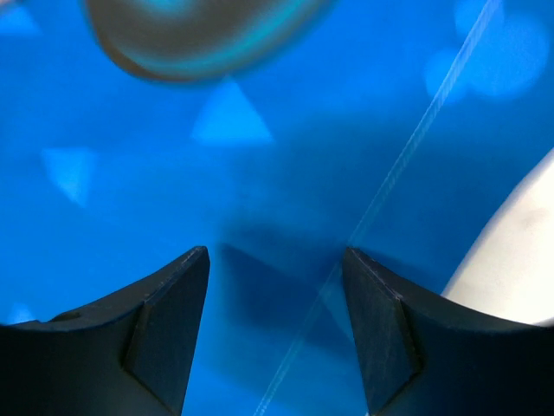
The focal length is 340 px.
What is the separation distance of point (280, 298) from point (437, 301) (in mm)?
84

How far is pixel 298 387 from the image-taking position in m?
0.160

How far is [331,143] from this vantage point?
143 mm

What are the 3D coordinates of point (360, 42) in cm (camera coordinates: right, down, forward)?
(3.5, -6.5, 13.5)

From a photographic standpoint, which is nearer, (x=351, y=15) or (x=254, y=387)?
(x=351, y=15)

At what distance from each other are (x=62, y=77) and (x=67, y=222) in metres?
0.079

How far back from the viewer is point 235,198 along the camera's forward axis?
158 millimetres

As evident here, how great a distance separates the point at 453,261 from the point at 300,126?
0.082 m

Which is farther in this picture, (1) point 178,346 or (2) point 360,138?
(2) point 360,138

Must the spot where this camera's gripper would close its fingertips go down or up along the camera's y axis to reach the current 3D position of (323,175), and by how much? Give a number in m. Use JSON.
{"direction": "up", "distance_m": 0.034}

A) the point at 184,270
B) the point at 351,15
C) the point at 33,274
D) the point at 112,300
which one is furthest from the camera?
the point at 33,274

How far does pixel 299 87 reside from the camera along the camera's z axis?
14.4cm

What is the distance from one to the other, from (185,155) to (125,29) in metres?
0.071

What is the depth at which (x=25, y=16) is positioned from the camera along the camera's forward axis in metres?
0.185

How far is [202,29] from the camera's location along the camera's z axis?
156mm

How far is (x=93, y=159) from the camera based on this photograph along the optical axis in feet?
0.590

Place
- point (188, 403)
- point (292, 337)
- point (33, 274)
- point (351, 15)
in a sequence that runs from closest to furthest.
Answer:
point (351, 15) < point (292, 337) < point (188, 403) < point (33, 274)

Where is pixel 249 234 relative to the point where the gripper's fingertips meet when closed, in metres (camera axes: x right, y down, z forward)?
(-0.011, -0.008, 0.009)

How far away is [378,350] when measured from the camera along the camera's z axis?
9.5 centimetres

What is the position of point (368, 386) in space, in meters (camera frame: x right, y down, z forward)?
(0.030, 0.057, 0.107)

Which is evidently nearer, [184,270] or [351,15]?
[184,270]

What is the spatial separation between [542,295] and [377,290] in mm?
80

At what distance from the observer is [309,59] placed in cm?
14.2

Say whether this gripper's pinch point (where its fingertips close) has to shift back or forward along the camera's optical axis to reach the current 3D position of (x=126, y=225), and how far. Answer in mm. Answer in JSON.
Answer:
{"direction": "forward", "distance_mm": 29}

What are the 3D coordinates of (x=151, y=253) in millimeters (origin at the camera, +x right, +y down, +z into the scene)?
(-63, 24, 175)

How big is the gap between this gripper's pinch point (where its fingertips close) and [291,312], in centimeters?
3.0

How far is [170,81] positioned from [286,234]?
91 mm
